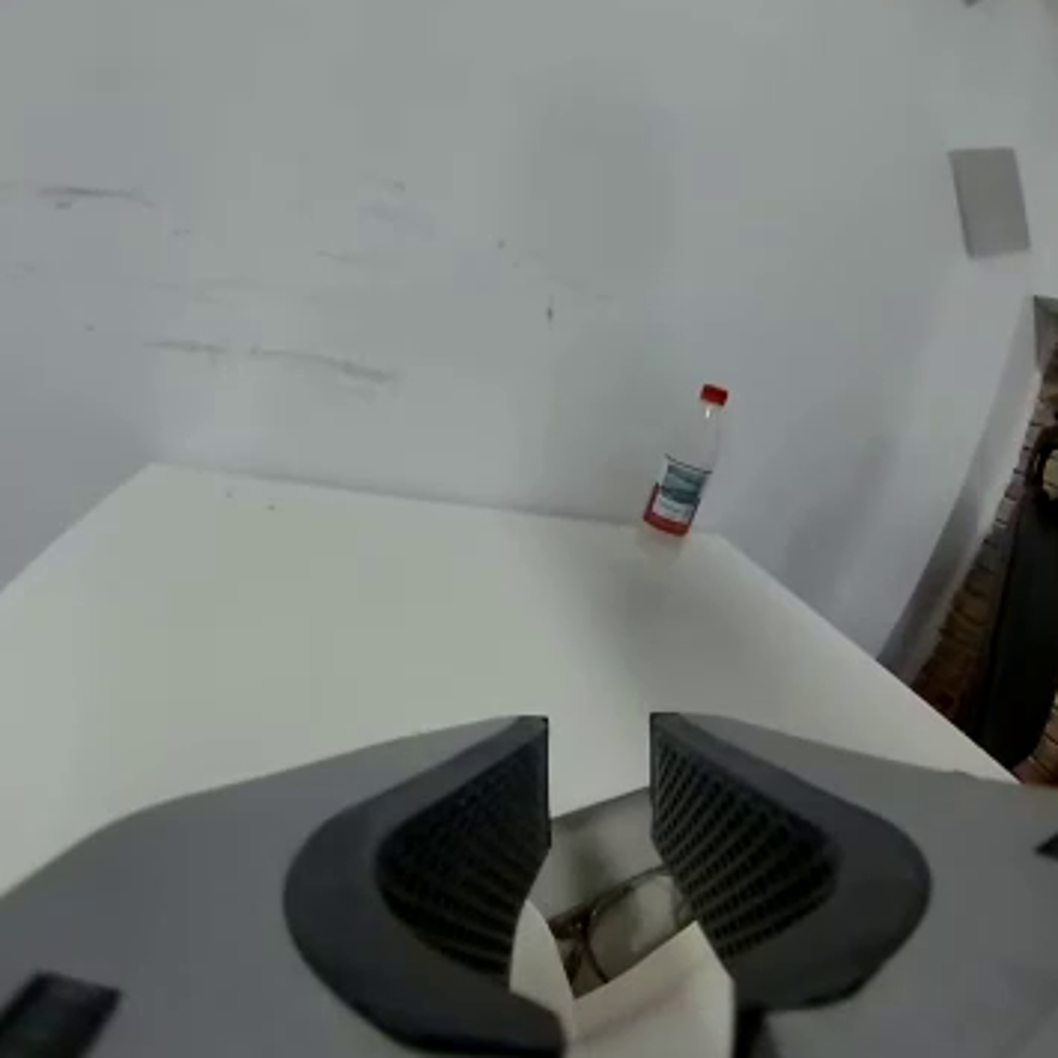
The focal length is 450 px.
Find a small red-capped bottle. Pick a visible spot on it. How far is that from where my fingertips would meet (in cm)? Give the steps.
Where the fingertips would meet: at (629, 691), depth ≈ 11.0 cm
Small red-capped bottle: at (692, 457), depth ≈ 55.2 cm
Forward = object depth - fingertip depth = 55.2 - 11.0 = 44.2 cm
Right of the fingertips ≈ 11.0 cm
Down from the fingertips ≈ -8.7 cm
Straight-line distance = √(forward² + right² + down²) = √(44.2² + 11.0² + (-8.7)²) = 46.4 cm
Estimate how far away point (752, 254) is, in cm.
59.7
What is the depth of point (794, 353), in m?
0.687
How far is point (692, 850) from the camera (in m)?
0.084
